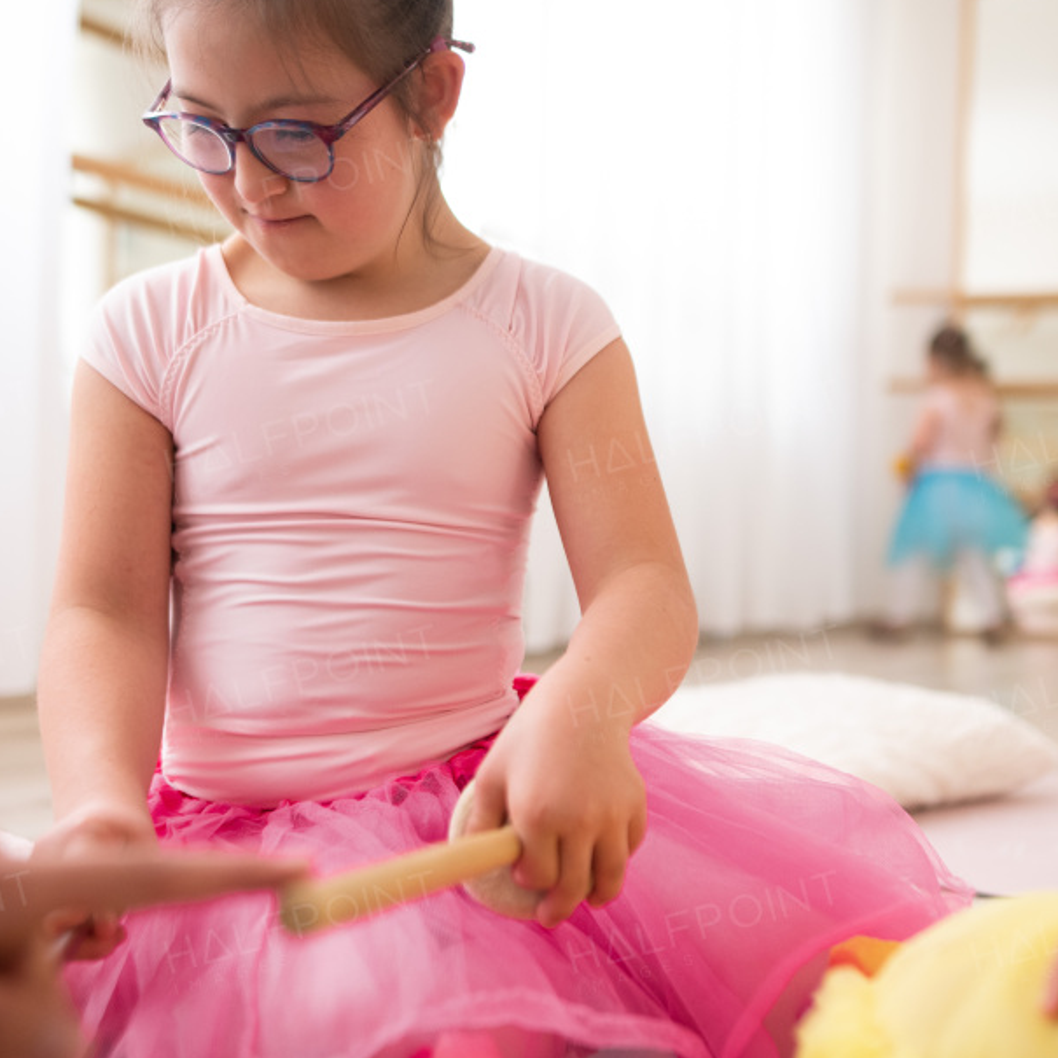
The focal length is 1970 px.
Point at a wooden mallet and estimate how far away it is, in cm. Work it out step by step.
Pixel: (394, 882)
Edge pixels: (277, 915), (522, 843)
Apparent size = √((522 − 277)² + (915 − 843)²) = 255 px
Actual size ≈ 9.9 cm
Distance = focal length × actual size / apparent size = 1970 × 9.9 / 255 = 76.5 cm
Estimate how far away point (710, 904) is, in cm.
107.0
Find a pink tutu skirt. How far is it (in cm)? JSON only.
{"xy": [509, 980], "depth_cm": 93.7}
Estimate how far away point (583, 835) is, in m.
0.895
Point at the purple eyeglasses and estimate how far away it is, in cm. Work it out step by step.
Pixel: (270, 135)
Edge pixels: (170, 151), (476, 48)
Apparent size = √((476 − 170)² + (151 − 48)²) = 323 px
Actual size ≈ 17.6 cm
Distance = focal length × actual size / apparent size = 1970 × 17.6 / 323 = 107.3 cm
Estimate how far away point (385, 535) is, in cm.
115.4
